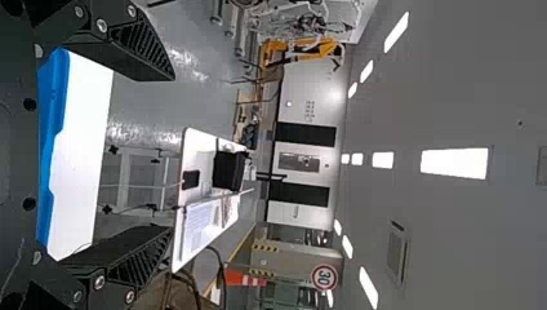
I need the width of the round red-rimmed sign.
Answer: 0.44m
